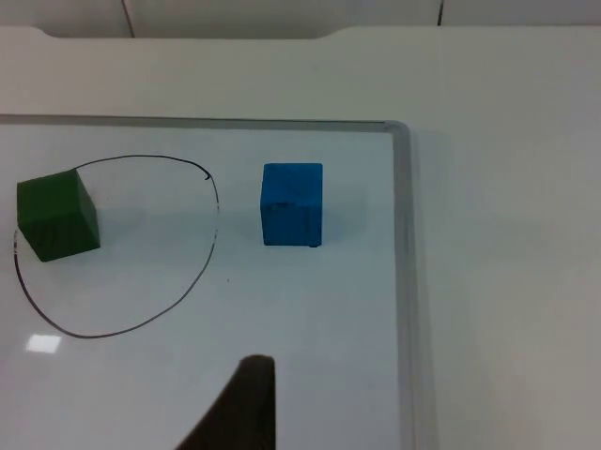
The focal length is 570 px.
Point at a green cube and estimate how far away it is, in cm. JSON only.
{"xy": [57, 220], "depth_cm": 45.3}
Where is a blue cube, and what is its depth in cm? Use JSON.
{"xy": [293, 187], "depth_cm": 45.9}
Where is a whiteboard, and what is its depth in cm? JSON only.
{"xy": [314, 308], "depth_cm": 44.3}
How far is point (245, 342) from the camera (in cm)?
42.6
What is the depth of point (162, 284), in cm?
46.5
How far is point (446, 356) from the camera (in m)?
0.414
